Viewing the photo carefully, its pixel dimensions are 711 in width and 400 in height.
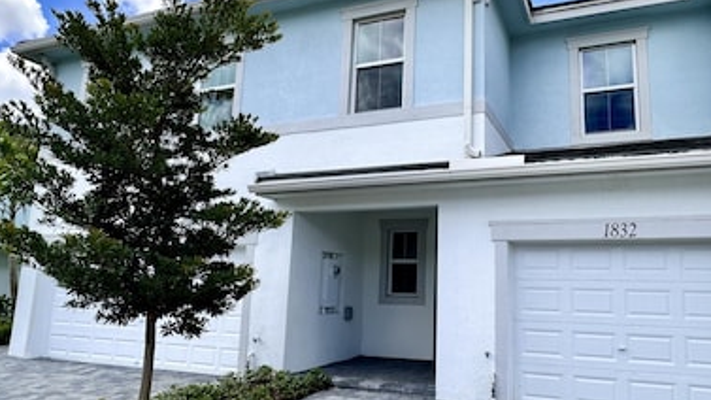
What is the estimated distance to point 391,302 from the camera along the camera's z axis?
348 inches

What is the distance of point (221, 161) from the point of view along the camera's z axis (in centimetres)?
543

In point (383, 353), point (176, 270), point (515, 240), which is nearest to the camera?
point (176, 270)

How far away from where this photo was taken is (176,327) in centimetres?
528

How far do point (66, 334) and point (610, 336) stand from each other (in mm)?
9922

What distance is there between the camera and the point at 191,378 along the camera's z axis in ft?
25.9

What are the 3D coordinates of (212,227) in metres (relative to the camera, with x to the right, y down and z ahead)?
(-1.53, 0.32, 5.44)

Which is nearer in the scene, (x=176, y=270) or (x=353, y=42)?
(x=176, y=270)

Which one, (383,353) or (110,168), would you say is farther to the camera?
(383,353)

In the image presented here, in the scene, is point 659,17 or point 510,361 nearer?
point 510,361

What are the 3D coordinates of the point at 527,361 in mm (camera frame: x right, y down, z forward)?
(2298, 2128, 5593)

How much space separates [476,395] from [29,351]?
892 centimetres

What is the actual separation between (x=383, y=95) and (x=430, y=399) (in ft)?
15.3

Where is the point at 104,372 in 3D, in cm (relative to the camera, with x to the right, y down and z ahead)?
(-418, 300, 858)

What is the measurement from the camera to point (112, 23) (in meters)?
5.16

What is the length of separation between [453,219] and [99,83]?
423 cm

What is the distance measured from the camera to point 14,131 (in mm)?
5134

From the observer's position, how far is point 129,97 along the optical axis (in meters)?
4.67

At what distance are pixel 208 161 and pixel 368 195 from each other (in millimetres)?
2326

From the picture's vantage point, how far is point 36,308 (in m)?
10.0

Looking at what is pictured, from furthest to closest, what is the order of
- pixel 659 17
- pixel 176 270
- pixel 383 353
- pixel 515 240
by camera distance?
pixel 383 353 → pixel 659 17 → pixel 515 240 → pixel 176 270

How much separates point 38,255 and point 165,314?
1233mm

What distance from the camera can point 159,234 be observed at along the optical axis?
520 cm
